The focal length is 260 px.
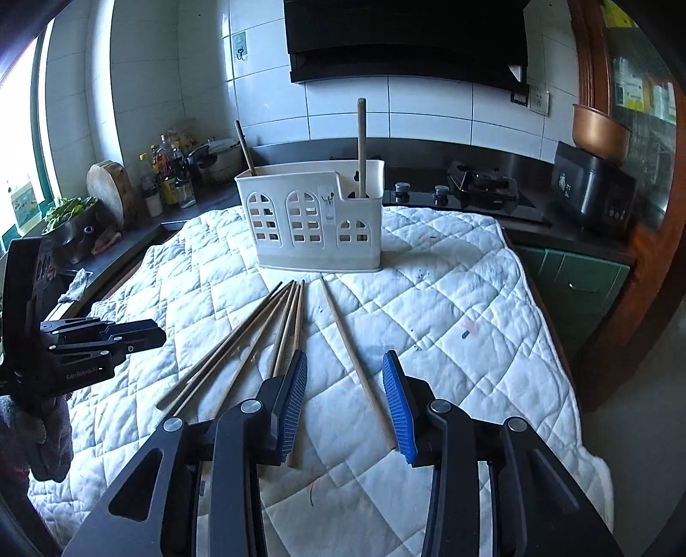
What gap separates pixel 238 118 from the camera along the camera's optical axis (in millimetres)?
935

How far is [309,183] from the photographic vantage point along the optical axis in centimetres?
29.1

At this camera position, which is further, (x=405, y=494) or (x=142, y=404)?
(x=142, y=404)

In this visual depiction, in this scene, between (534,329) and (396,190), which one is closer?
(534,329)

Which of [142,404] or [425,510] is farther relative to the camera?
[142,404]

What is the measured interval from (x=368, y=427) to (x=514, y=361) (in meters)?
0.166

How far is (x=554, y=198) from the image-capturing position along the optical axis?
636 millimetres

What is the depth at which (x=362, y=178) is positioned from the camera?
0.902 feet

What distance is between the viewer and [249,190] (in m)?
0.314

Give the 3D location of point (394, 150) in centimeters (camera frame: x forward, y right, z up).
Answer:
(90.8, 20.5, 54.9)

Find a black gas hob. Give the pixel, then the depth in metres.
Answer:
(480, 193), 0.667 metres

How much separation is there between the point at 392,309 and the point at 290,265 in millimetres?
164

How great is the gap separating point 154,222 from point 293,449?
898 millimetres

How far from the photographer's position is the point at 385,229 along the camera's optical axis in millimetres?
460

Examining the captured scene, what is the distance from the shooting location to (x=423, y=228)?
45.7 centimetres

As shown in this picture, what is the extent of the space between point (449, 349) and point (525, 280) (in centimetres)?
19.4

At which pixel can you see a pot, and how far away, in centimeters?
(218, 166), 88.4 centimeters

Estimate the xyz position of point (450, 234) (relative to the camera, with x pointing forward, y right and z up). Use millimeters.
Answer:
(440, 195, 104)

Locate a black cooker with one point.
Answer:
[592,188]

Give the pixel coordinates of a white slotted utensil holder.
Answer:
[317,223]

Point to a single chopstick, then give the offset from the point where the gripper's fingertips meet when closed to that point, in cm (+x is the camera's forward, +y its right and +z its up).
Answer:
(356, 364), offset (11.4, 1.2, -3.2)

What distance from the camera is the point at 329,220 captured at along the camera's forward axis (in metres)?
0.322
